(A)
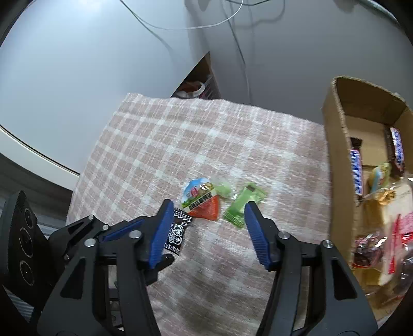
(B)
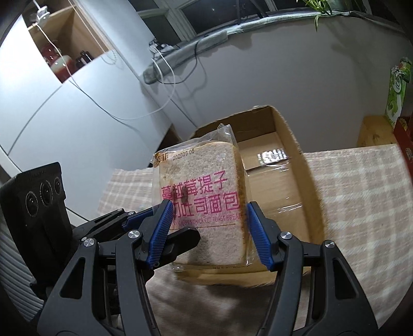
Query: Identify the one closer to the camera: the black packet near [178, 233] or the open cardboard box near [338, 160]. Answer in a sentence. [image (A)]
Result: For the black packet near [178, 233] versus the open cardboard box near [338, 160], closer to the camera is the open cardboard box.
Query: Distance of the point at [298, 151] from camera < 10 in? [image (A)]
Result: Yep
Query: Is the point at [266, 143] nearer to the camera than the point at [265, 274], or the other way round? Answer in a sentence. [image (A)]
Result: Of the two, the point at [265, 274] and the point at [266, 143], the one nearest the camera is the point at [265, 274].
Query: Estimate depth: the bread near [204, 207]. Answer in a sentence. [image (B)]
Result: The z-distance from the camera to the bread near [204, 207] is 4.5 in.
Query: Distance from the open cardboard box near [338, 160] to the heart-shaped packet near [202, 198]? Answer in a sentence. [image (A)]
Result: Taking depth into account, the heart-shaped packet near [202, 198] and the open cardboard box near [338, 160] are 5.4 in apart.
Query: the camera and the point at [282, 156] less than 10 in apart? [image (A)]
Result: Yep
